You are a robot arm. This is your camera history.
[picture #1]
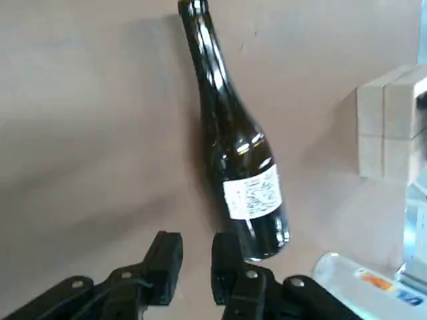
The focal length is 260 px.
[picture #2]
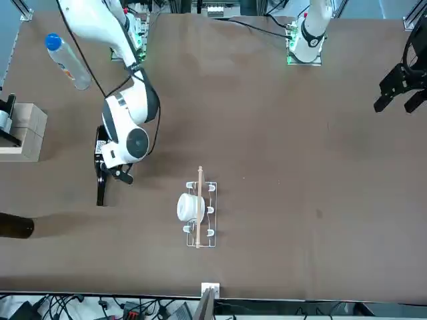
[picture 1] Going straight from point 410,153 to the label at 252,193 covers 15.3 inches.
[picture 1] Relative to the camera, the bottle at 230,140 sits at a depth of 10.5 inches.
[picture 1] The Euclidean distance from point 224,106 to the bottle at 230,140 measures 1.4 inches.
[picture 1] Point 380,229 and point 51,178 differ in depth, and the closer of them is point 51,178.
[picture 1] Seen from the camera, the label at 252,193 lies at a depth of 10.8 inches.
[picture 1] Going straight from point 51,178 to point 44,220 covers 1.6 inches.
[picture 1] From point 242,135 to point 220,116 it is 1.2 inches.
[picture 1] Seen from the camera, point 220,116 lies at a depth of 10.5 inches.
